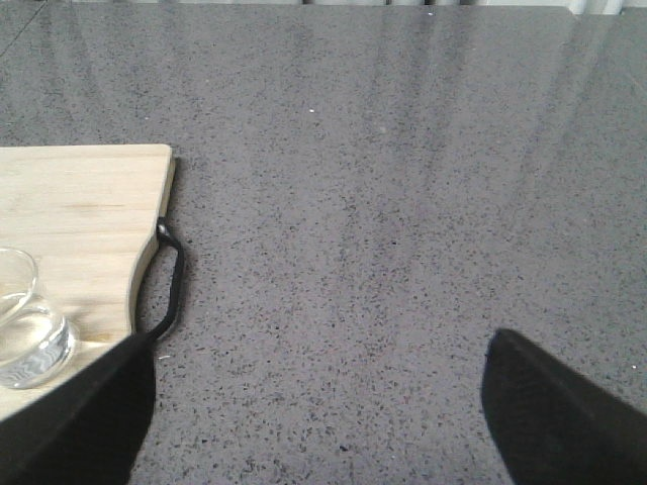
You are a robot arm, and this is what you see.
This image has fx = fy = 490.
How far should the hand move laterally to line up with the black handle?
=> left by 108 mm
Along the line the hand is pointing, how far ahead of the fingertips does the black handle lie?
=> 219 mm
